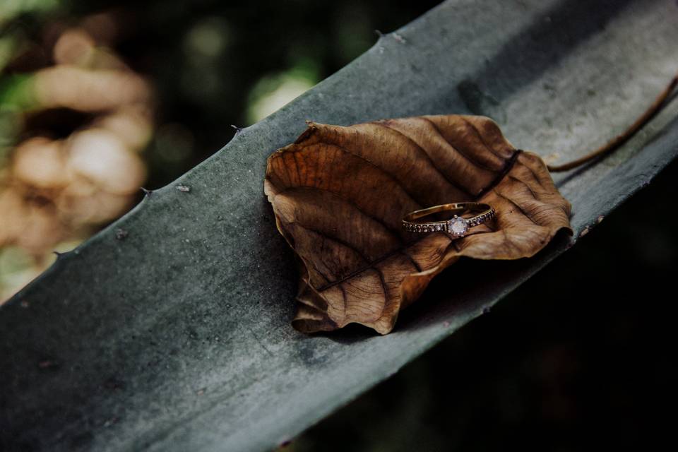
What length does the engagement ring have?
approx. 2.0 cm
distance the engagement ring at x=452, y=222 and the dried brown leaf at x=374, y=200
approx. 1.7 cm
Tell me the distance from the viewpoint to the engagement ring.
approx. 16.8 cm
